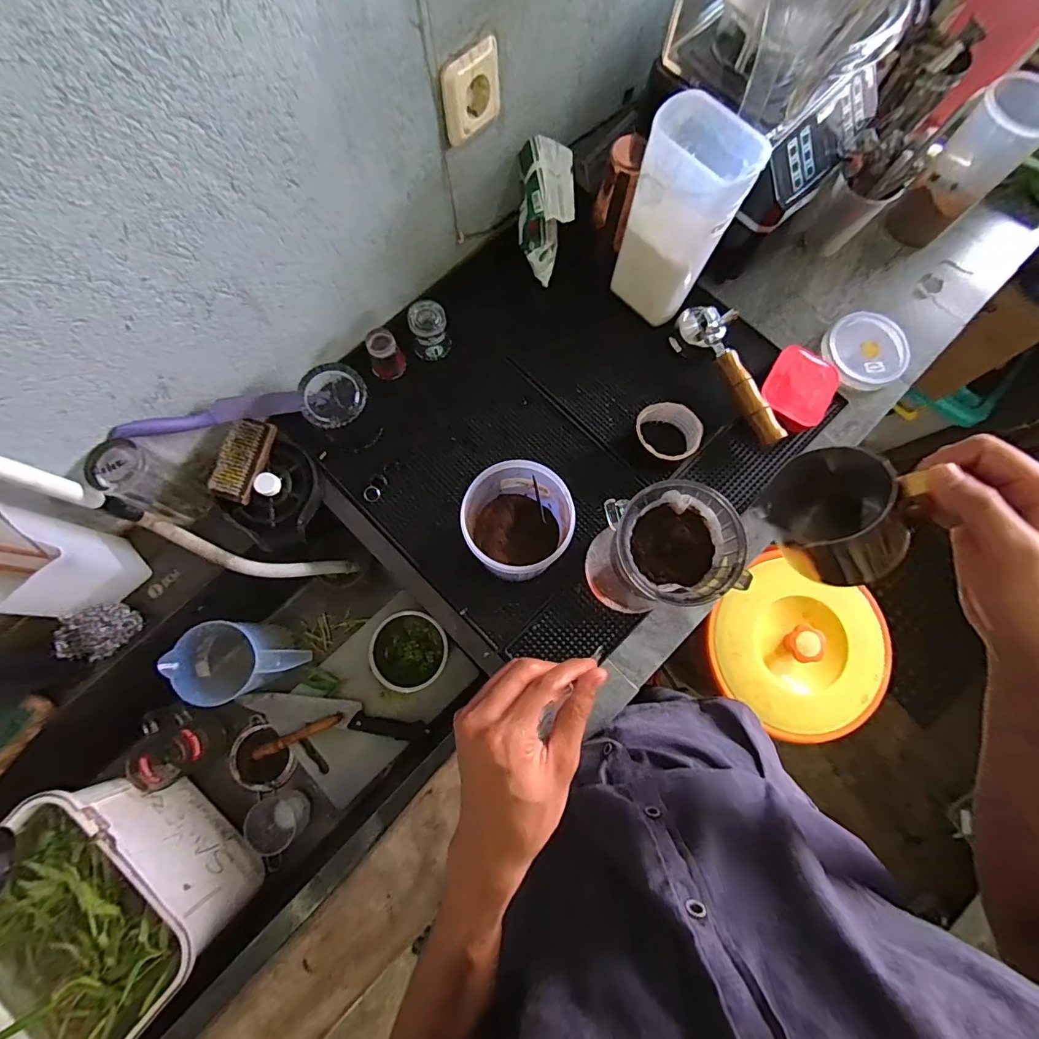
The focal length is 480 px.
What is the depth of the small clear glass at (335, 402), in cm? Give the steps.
Edges: (319, 365), (355, 453)
Physical size ≈ 12.2 cm
Size in pixels = √((355 − 319)² + (453 − 365)²) = 95 px
Distance = focal length × physical size ÷ size in pixels = 480 × 12.2 ÷ 95 = 61.6 cm
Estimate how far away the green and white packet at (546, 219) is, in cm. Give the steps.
Edges: (547, 136), (544, 287)
Physical size ≈ 21.1 cm
Size in pixels = √((547 − 544)² + (287 − 136)²) = 151 px
Distance = focal length × physical size ÷ size in pixels = 480 × 21.1 ÷ 151 = 67.1 cm
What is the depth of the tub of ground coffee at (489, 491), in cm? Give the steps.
Edges: (517, 459), (517, 582)
Physical size ≈ 14.4 cm
Size in pixels = 582 − 459 = 123 px
Distance = focal length × physical size ÷ size in pixels = 480 × 14.4 ÷ 123 = 56.2 cm
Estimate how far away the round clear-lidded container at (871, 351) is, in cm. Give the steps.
Edges: (819, 350), (910, 350)
Physical size ≈ 13.4 cm
Size in pixels = 910 − 819 = 91 px
Distance = focal length × physical size ÷ size in pixels = 480 × 13.4 ÷ 91 = 70.7 cm
